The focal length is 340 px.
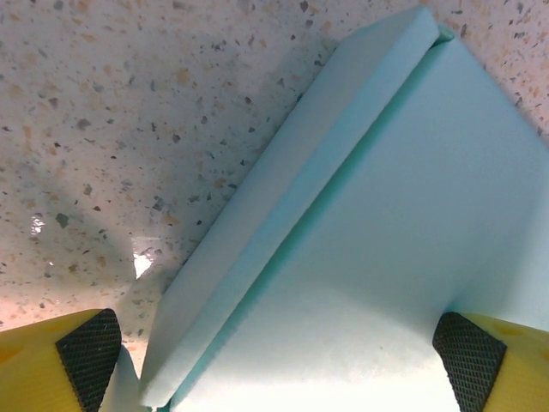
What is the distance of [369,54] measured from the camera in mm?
73

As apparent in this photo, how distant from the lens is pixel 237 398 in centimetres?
8.5

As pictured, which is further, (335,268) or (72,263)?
(72,263)

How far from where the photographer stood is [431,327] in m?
0.10

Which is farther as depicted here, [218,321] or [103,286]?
[103,286]

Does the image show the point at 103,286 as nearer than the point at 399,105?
No

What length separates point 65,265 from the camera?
101 mm

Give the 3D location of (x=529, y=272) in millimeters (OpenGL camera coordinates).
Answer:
(76, -20, -99)

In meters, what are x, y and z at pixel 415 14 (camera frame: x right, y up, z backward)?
(0.028, 0.038, -0.065)

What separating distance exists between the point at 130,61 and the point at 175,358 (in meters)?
0.07

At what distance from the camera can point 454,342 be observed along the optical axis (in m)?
0.09

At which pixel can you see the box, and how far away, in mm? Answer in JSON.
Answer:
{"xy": [369, 240], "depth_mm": 79}

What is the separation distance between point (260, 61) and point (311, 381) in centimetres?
9.0

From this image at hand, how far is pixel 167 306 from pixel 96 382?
0.03m

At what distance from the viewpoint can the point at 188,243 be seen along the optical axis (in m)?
0.11

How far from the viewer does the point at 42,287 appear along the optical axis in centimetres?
10.1

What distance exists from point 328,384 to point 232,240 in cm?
4.9

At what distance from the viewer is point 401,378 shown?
0.10 metres
